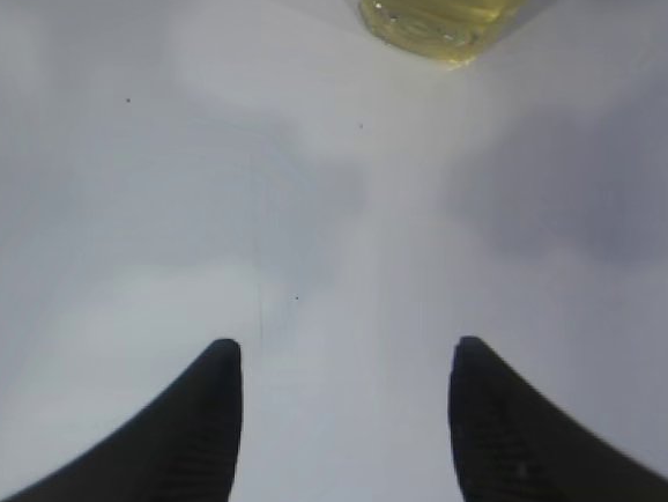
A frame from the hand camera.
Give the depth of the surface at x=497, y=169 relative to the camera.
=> Approx. 0.250 meters
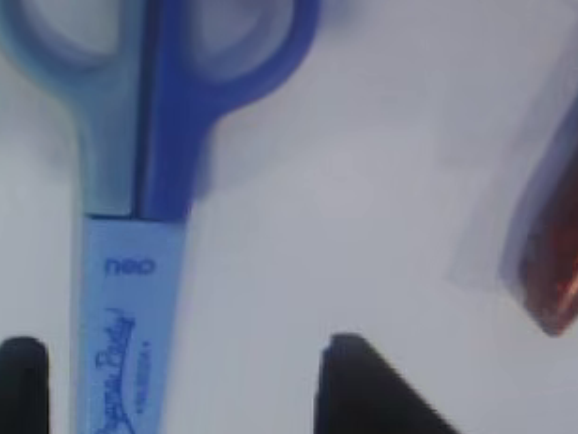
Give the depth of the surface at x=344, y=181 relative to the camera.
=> Approx. 0.168 meters
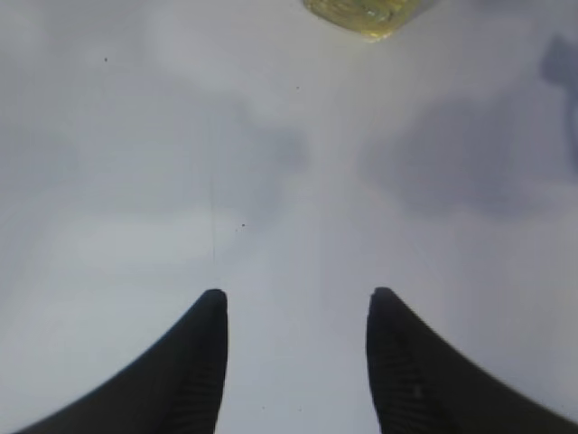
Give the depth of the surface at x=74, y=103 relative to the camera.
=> Approx. 0.243 meters
